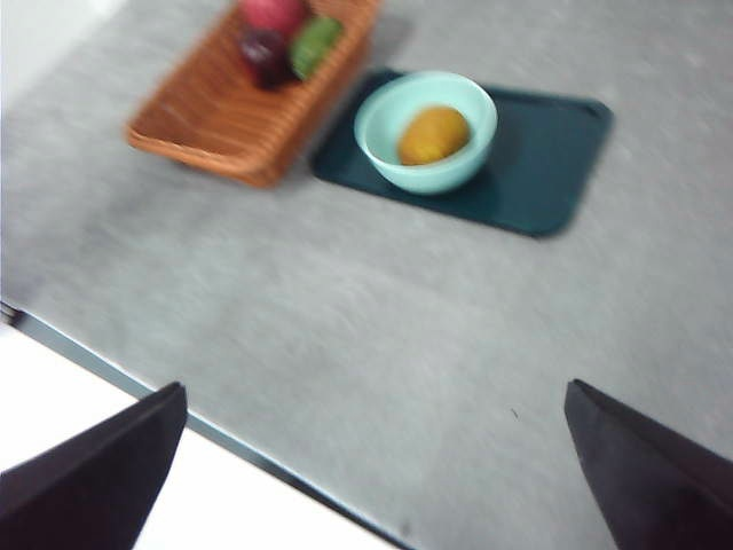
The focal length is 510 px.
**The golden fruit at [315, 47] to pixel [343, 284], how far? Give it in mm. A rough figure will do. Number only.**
273

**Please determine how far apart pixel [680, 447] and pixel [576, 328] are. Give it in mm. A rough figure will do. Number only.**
315

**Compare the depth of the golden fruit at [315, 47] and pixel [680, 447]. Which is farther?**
golden fruit at [315, 47]

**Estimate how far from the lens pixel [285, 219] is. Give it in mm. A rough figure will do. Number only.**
514

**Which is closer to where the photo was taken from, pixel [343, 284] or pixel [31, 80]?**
pixel [343, 284]

